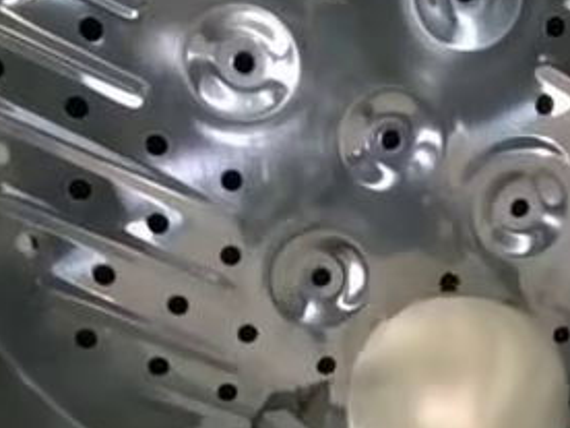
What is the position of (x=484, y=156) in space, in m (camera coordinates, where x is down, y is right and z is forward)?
(-0.019, 0.066, 0.220)

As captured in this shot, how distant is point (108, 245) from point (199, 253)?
2.8cm

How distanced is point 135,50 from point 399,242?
0.100m

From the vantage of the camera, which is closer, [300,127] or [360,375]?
[300,127]

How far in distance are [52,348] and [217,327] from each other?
5.3cm

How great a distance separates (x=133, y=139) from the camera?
8.78 inches

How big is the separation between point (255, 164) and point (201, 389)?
0.081 m

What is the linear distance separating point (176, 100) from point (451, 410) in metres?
0.132

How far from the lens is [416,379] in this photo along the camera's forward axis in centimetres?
22.9

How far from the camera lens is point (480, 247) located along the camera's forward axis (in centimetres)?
22.8

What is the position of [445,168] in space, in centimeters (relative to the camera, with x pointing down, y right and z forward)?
(-1.5, 5.3, 22.2)

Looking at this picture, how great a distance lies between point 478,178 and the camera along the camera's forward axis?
8.75 inches

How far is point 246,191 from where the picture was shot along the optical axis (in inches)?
8.90

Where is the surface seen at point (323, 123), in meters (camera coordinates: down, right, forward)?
(-0.029, 0.013, 0.220)

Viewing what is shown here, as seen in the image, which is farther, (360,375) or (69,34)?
(360,375)

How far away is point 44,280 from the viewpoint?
0.770 feet

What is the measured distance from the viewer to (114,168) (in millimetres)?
226

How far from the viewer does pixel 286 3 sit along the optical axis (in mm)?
211

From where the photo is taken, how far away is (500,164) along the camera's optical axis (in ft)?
0.723

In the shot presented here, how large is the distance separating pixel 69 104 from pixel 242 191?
56mm
